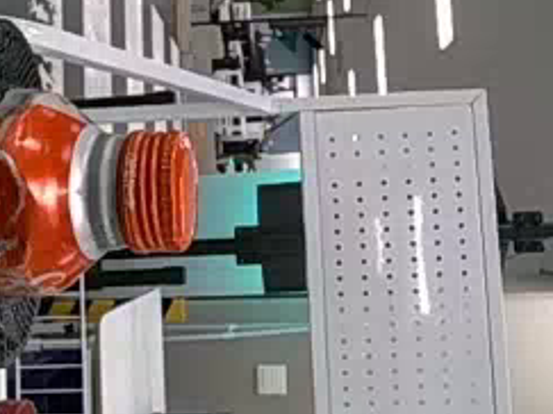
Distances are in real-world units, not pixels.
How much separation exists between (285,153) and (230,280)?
6377 mm

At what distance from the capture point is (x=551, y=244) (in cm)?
266.0

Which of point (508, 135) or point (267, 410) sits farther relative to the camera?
point (508, 135)

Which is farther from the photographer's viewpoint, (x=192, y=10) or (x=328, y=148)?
(x=192, y=10)

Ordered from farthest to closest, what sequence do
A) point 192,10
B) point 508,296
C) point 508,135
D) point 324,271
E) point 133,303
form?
point 192,10 → point 508,135 → point 508,296 → point 133,303 → point 324,271

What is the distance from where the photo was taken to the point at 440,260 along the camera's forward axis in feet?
1.746

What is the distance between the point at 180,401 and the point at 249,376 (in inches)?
12.90

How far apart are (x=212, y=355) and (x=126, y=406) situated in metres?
0.878

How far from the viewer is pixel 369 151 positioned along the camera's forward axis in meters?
0.530

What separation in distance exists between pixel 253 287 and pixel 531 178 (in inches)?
68.70

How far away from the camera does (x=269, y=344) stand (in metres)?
2.137

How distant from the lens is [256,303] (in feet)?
7.077

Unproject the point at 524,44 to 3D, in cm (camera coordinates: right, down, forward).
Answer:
(139.2, -92.6, 294.4)

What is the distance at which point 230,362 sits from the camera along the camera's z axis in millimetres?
2143

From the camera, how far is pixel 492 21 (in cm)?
329.0

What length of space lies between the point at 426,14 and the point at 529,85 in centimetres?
179.6

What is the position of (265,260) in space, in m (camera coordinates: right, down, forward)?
(-0.038, 0.154, 1.434)

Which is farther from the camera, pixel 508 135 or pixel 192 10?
pixel 192 10

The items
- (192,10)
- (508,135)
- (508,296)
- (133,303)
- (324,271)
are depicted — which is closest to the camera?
(324,271)

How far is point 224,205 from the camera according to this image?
2.314 meters

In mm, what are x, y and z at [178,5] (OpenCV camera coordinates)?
(-1238, -2538, 6027)

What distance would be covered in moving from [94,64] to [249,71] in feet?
27.334

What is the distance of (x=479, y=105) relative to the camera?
0.537 metres
